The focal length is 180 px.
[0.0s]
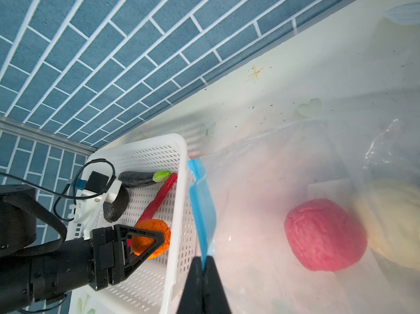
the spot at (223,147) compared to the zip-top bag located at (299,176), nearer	zip-top bag located at (299,176)
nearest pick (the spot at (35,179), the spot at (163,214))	spot at (163,214)
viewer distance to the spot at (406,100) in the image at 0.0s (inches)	9.4
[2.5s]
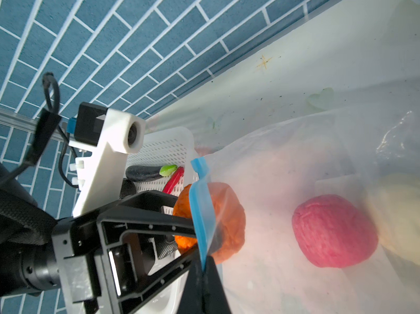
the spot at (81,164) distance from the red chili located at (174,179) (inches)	9.8
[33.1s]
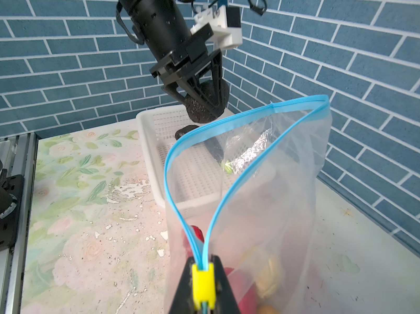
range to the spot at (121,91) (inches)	25.8
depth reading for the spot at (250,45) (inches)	25.6
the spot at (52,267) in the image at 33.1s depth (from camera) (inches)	11.9
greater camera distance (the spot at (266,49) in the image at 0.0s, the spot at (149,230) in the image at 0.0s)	spot at (266,49) in the image at 0.0s
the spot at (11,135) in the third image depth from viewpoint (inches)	21.3
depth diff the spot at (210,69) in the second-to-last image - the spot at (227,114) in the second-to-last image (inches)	2.7
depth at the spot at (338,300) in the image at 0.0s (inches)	8.4
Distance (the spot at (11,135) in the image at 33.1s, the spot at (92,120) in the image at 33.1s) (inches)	9.0
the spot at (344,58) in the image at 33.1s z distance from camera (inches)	17.3
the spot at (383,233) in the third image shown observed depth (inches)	16.9
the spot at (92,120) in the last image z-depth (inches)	25.6
